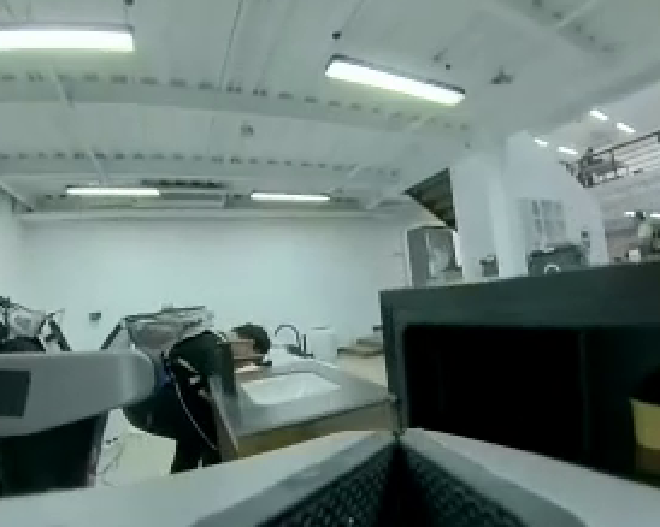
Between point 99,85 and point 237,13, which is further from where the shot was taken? point 99,85
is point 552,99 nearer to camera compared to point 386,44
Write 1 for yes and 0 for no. 0
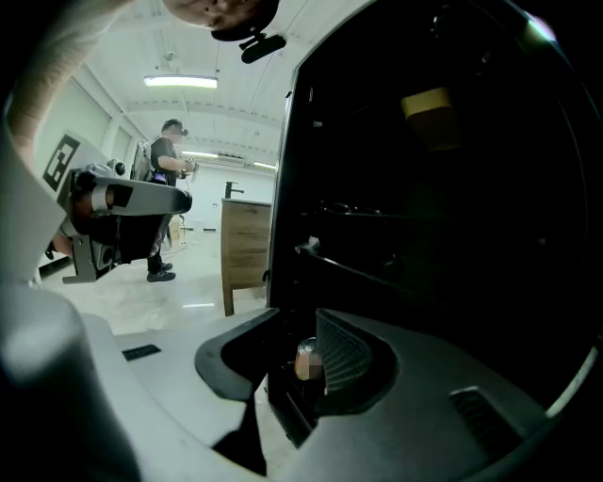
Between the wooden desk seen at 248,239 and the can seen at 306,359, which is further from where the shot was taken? the wooden desk
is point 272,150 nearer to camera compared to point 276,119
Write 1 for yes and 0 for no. 0
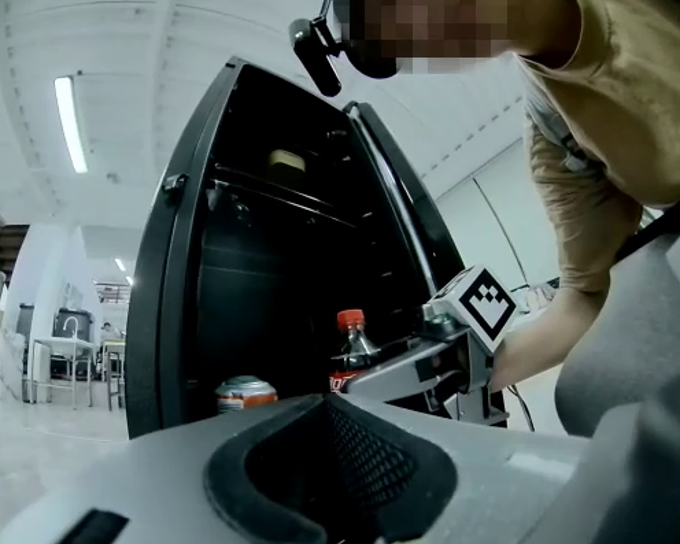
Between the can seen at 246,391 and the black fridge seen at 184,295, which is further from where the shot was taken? the can
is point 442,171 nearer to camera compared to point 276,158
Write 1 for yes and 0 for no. 0
